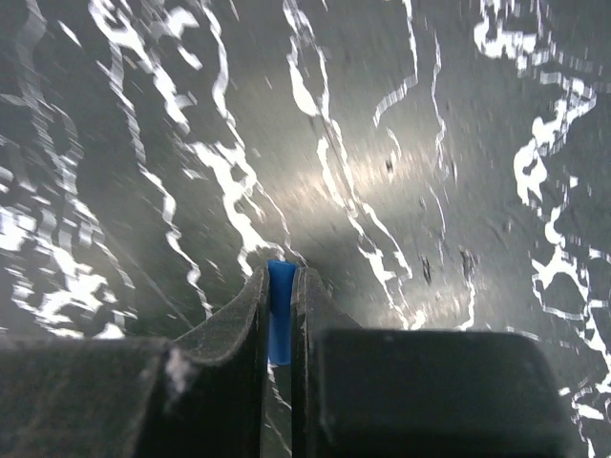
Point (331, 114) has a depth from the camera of 198 millimeters.
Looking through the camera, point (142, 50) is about 204 millimeters away.
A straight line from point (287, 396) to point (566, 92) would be 216 millimeters long.
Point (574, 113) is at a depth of 191 millimeters.
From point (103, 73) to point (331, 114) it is 128 millimeters.
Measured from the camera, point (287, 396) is 201 millimeters away.
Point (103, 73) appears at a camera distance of 205 millimeters.
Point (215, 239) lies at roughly 203 millimeters from the camera.
